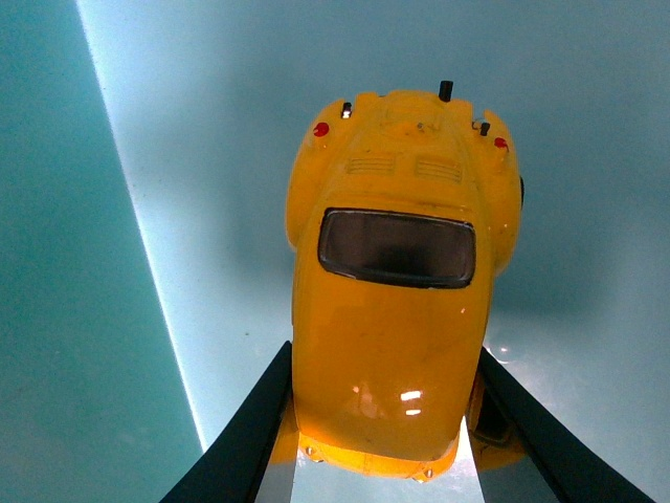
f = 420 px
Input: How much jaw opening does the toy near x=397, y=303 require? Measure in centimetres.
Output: 3.6 centimetres
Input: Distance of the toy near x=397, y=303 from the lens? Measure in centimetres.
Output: 7.2 centimetres
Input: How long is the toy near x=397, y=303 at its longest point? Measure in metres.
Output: 0.080 metres
